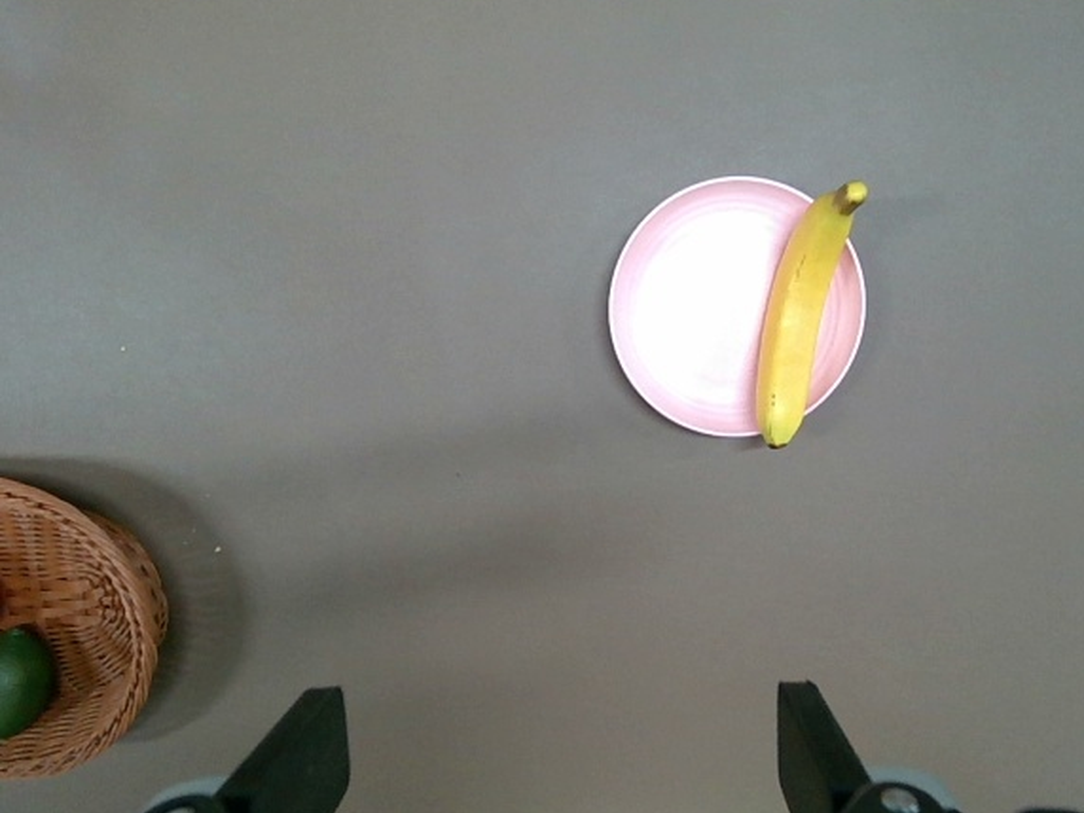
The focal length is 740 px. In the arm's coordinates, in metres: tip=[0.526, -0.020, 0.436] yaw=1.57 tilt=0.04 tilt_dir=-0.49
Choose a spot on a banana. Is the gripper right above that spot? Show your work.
Banana: pixel (815, 247)
Where the gripper would land: (601, 423)
Gap right in the image: about 0.155 m
Gap up in the image: about 0.132 m
Image right, in the arm's axes = (cos(yaw), sin(yaw)) = (cos(1.57), sin(1.57)) = (0.001, 1.000)
Image up, in the arm's axes = (-sin(yaw), cos(yaw)) = (-1.000, 0.001)
Move = gap right * image right + gap up * image up = 0.155 * (0.001, 1.000) + 0.132 * (-1.000, 0.001) = (-0.132, 0.155) m
Target = tip + move = (0.526, -0.020) + (-0.132, 0.155) = (0.394, 0.135) m
Length of the move = sqrt((-0.132)^2 + 0.155^2) = 0.204 m
Lined up (within 0.02 m)? 0.204 >= 0.02, so no
